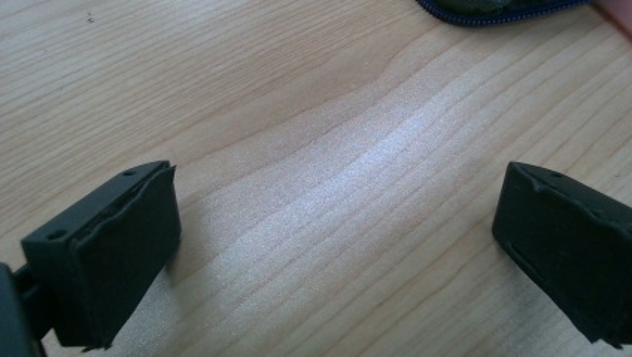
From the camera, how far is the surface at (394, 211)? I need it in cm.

10.0 cm

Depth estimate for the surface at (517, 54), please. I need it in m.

0.124 m

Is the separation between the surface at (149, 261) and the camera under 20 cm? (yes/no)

Yes

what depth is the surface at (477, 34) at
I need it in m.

0.128 m

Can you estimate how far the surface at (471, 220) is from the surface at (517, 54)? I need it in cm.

7.3 cm

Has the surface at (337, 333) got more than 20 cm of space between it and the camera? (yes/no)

No

